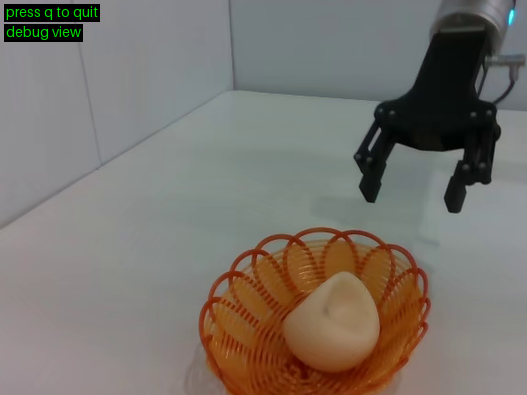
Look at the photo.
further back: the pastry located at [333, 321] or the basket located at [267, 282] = the basket
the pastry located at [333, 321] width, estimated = 2.5 inches
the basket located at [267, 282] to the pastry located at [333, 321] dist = 3.0 inches
